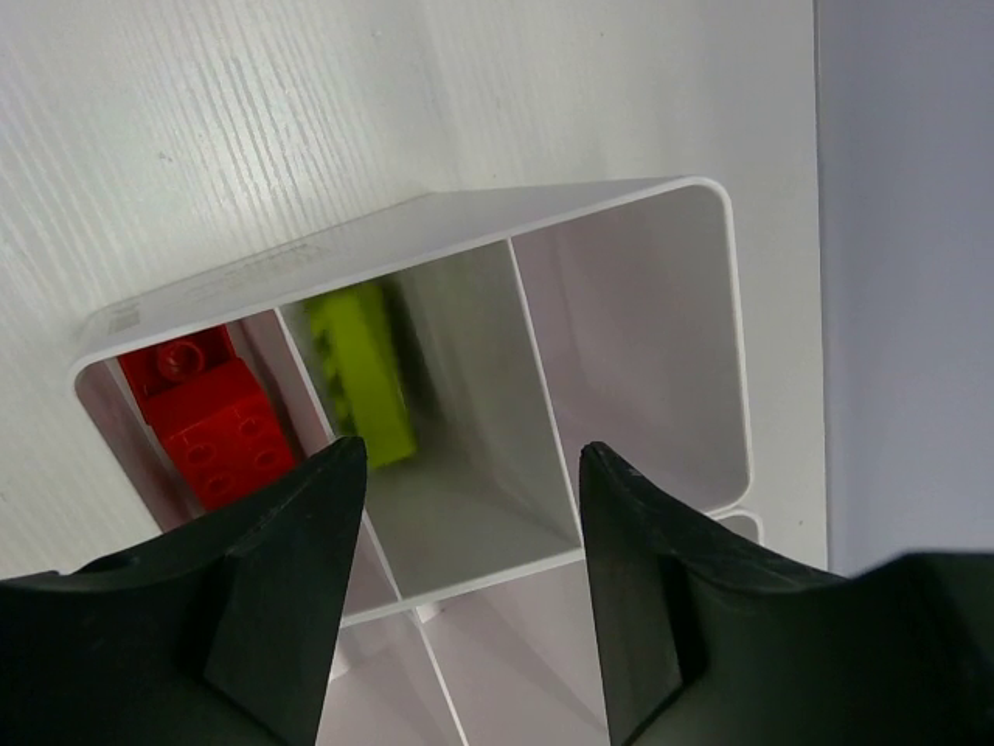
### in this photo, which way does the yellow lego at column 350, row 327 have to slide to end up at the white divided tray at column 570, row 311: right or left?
Right.

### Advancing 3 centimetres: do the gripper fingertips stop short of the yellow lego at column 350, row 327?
Yes.

